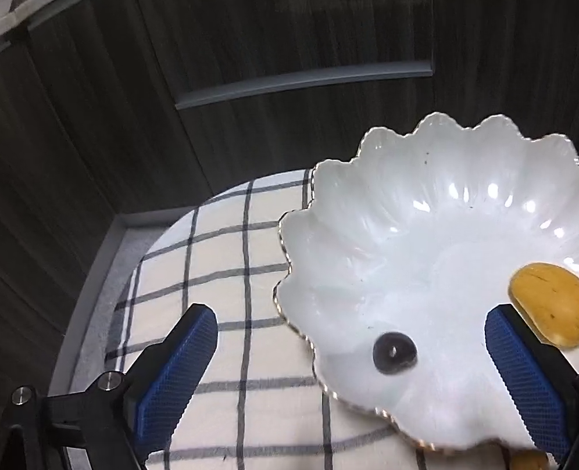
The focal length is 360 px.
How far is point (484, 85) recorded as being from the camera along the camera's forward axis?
642 mm

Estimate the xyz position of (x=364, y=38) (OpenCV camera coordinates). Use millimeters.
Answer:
(135, -386, 614)

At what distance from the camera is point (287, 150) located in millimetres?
845

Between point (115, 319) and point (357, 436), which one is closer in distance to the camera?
point (357, 436)

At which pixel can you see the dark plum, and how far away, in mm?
[395,352], 213 mm

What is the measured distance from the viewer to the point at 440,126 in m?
0.30

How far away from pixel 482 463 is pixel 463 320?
0.354ft

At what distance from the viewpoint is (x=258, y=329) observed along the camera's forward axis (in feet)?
0.93

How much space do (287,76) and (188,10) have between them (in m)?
0.26

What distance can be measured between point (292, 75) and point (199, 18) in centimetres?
23.5

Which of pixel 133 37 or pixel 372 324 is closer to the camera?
pixel 372 324

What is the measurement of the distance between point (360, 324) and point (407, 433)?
0.347 feet

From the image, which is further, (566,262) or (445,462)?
(566,262)

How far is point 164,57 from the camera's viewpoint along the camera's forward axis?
68.1 centimetres

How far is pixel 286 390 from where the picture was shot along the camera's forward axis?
244 millimetres

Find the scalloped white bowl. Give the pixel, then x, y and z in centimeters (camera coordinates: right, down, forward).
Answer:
(449, 175), at (14.8, -5.5, 30.8)

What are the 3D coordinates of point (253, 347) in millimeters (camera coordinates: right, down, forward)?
(-30, 88, 273)

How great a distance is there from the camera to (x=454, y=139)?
29.9 cm

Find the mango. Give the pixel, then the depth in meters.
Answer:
(551, 304), 0.187 meters

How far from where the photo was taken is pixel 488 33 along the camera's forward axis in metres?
0.55
